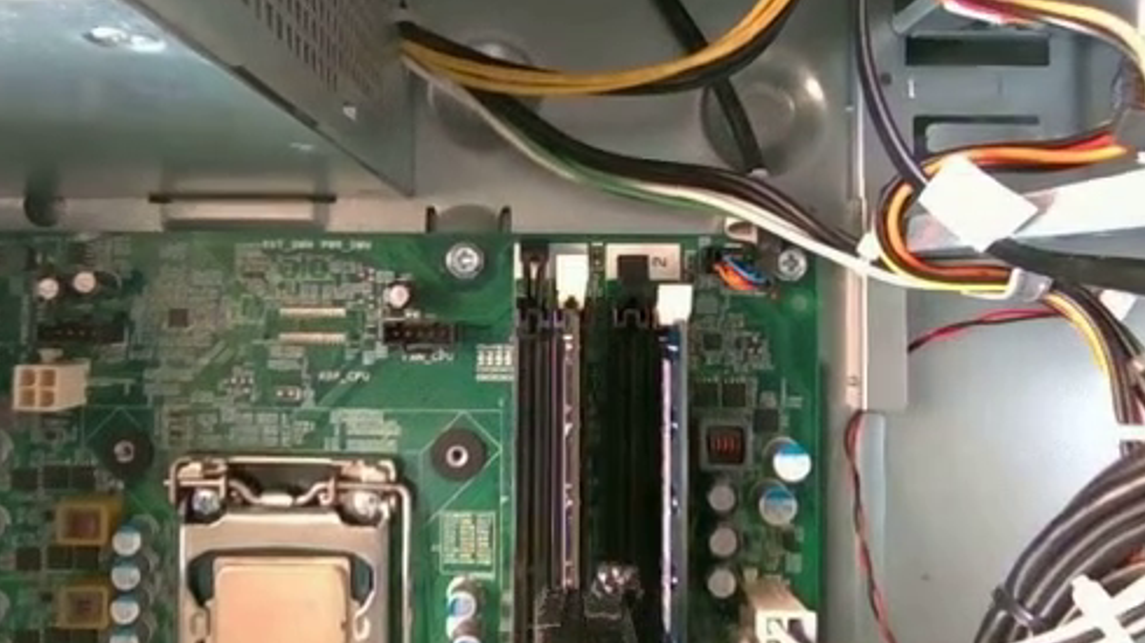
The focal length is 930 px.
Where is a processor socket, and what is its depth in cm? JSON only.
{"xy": [290, 543], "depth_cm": 20.1}
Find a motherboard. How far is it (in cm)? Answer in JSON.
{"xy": [136, 499], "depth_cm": 20.6}
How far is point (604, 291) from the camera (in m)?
0.197
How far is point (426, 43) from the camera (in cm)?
19.5
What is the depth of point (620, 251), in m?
0.202
